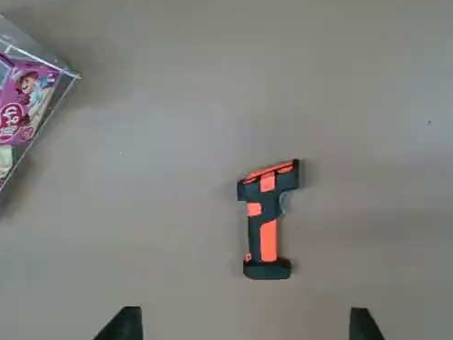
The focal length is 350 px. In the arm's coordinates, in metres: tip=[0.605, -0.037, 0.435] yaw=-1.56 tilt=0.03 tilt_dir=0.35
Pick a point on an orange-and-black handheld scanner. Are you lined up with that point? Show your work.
Orange-and-black handheld scanner: pixel (261, 188)
Where the gripper would land: (268, 205)
Error right in the picture ≈ -0.010 m
Error up in the picture ≈ 0.026 m
Picture right, in the arm's axes = (cos(yaw), sin(yaw)) = (cos(-1.56), sin(-1.56)) = (0.011, -1.000)
Picture up, in the arm's axes = (-sin(yaw), cos(yaw)) = (1.000, 0.011)
Move = error right · picture right + error up · picture up = -0.010 · (0.011, -1.000) + 0.026 · (1.000, 0.011) = (0.026, 0.010) m
Target = tip + move = (0.605, -0.037) + (0.026, 0.010) = (0.631, -0.027) m
Distance to move = √(0.026² + 0.010²) = 0.028 m
Lined up (within 0.02 m)? 0.028 ≥ 0.02, so no
